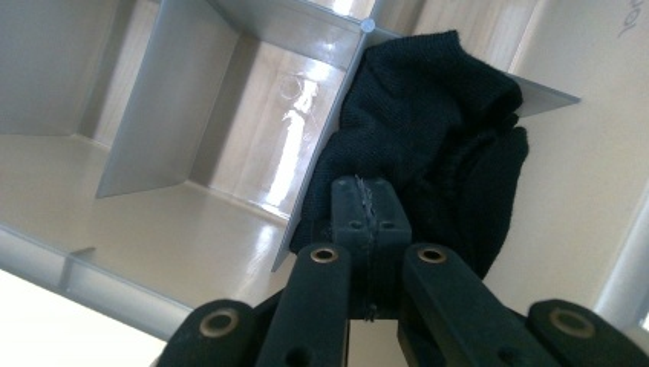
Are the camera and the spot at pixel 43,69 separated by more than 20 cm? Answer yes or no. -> No.
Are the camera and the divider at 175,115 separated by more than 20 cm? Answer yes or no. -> No.
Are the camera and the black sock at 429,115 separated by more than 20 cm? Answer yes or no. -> No.
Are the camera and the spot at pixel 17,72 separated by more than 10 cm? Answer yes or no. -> Yes.
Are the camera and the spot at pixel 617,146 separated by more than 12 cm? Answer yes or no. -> No.
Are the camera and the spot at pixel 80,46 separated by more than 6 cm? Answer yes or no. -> Yes.
